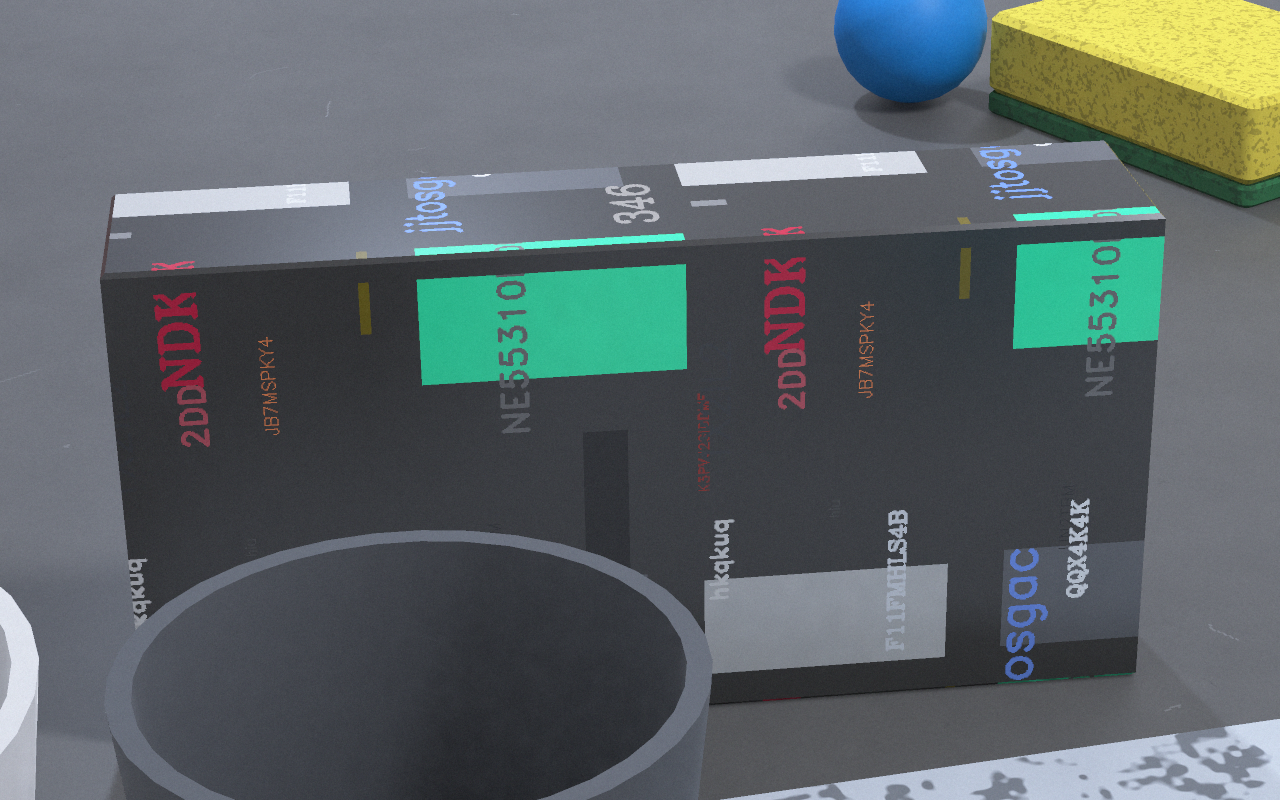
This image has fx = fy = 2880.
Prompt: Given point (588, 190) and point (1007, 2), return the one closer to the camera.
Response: Measured from the camera, the closer of point (588, 190) and point (1007, 2) is point (588, 190).

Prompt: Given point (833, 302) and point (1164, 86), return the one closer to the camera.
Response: Measured from the camera, the closer of point (833, 302) and point (1164, 86) is point (833, 302).

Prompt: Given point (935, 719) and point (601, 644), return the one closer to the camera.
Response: Measured from the camera, the closer of point (935, 719) and point (601, 644) is point (601, 644).

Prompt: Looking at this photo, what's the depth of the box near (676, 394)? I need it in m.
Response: The z-distance from the camera to the box near (676, 394) is 0.490 metres.

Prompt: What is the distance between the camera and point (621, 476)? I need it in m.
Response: Relative to the camera, point (621, 476) sits at a depth of 0.495 metres.

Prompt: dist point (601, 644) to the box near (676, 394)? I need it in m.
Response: Point (601, 644) and the box near (676, 394) sit about 0.137 metres from each other.

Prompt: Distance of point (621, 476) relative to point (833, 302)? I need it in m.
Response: Going straight from point (833, 302) to point (621, 476) covers 0.047 metres.

